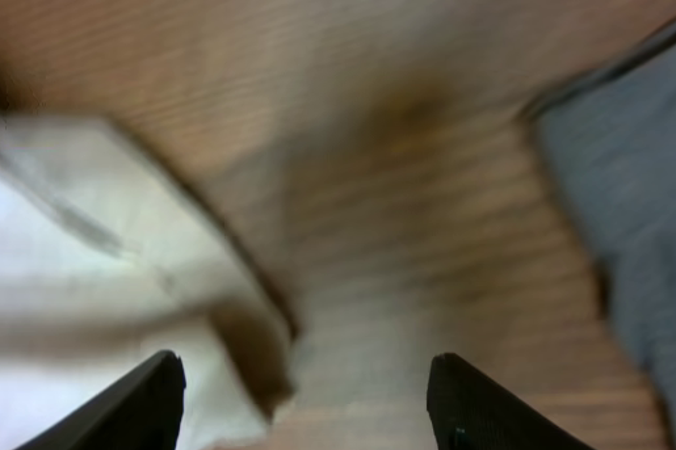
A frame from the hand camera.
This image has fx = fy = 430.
Projected onto the approach axis, the distance from the fingertips to the cloth @ (633, 122) comes to 2 in.
Lining the jaws up with the cloth @ (633, 122) requires a translation of 4 in to the right and 2 in up.
